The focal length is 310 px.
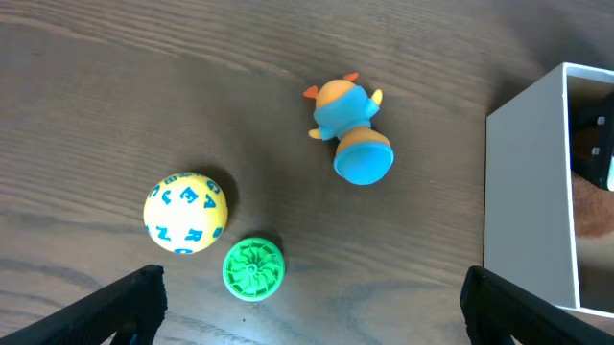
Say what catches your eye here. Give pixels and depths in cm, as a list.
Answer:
- green disc (253, 266): 25.8 cm
- yellow letter ball (185, 213): 23.2 cm

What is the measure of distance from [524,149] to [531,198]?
0.04 meters

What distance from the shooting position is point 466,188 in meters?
0.32

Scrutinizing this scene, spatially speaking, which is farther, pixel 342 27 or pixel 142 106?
pixel 342 27

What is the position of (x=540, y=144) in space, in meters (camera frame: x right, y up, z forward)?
(0.187, 0.023, 0.250)

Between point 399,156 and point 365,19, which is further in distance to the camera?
point 365,19

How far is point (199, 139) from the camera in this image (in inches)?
12.29

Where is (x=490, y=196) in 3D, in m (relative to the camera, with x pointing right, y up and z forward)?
(0.179, -0.024, 0.307)

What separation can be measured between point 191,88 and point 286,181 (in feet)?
0.47

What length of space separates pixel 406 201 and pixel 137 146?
0.27 meters

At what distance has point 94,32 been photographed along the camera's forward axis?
336 millimetres

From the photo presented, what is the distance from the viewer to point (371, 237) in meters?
0.30

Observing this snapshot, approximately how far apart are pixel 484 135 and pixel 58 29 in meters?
0.48

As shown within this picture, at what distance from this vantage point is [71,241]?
0.28m

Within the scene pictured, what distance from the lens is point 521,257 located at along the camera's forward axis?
248mm

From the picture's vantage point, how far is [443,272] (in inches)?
11.57

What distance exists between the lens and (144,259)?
0.28 meters

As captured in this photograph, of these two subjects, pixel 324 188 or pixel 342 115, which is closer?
pixel 342 115
